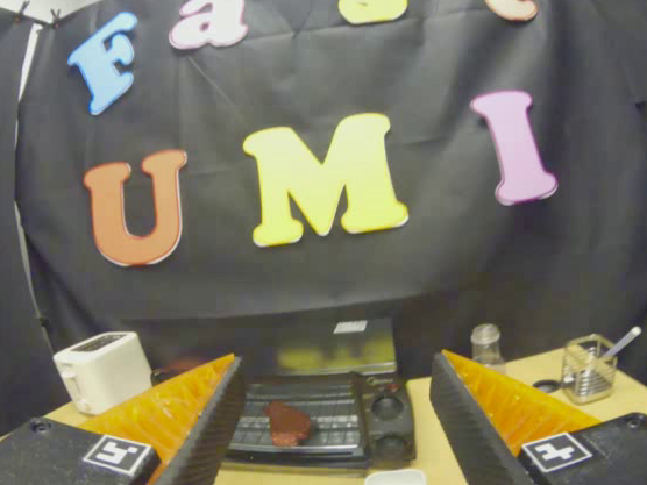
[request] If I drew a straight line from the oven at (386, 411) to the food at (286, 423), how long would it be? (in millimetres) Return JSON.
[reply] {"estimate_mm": 192}
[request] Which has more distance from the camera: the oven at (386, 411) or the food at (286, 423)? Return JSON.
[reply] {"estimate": "food"}
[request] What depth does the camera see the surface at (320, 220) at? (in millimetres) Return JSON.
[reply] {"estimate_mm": 845}
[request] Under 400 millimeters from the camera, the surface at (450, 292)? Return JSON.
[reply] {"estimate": false}
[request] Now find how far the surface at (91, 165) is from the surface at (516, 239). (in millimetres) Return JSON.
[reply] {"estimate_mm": 1113}
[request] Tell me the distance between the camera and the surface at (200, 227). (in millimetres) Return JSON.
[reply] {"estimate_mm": 860}
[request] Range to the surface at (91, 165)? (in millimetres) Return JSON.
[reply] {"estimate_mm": 862}
